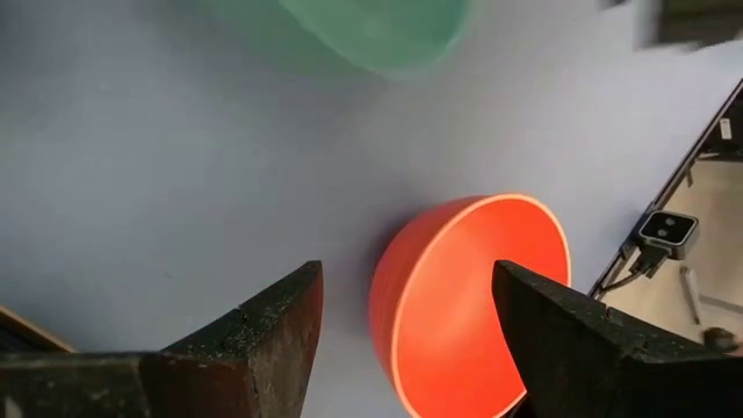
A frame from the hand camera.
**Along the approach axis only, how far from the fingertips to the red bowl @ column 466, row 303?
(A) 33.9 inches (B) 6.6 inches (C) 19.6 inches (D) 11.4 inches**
(B) 6.6 inches

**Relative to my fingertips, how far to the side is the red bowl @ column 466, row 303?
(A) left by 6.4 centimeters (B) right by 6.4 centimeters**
(B) right by 6.4 centimeters

